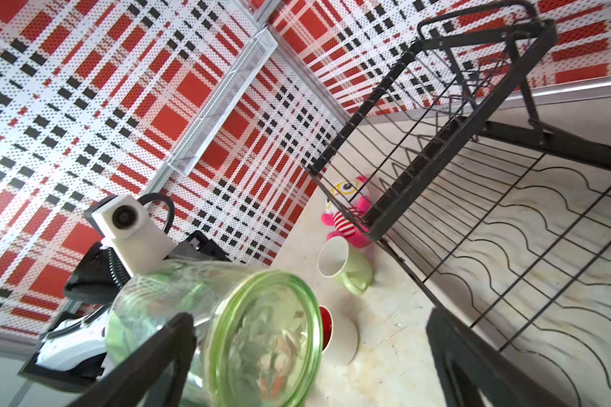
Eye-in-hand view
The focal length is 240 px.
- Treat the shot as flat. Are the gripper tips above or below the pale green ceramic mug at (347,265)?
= below
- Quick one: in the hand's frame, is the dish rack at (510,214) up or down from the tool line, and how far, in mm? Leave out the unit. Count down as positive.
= +110
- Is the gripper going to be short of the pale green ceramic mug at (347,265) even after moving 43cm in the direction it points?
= nope
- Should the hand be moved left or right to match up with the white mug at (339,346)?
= right
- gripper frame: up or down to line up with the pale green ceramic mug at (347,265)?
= down
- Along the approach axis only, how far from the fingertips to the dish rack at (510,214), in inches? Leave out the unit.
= 10.6
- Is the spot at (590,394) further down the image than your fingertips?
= yep
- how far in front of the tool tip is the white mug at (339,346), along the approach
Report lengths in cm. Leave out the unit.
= 21.2
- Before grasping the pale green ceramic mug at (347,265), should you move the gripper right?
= yep
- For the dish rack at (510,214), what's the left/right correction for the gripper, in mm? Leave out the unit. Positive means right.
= +314
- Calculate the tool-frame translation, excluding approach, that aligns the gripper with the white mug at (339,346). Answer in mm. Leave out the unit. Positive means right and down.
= [+52, +334]
